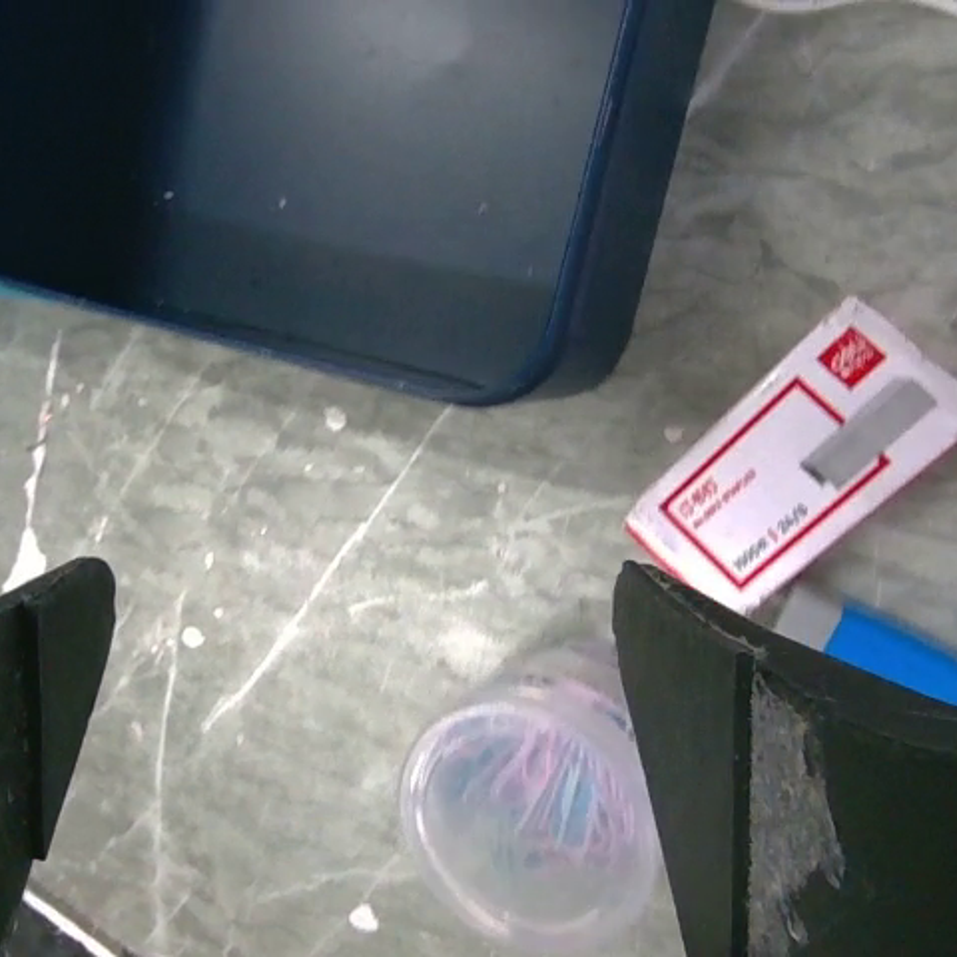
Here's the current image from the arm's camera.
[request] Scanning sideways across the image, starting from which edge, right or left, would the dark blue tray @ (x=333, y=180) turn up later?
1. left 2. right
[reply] 2. right
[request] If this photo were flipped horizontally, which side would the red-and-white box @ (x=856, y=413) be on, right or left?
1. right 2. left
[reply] 2. left
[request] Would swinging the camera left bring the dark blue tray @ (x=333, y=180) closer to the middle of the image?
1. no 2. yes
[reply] 2. yes
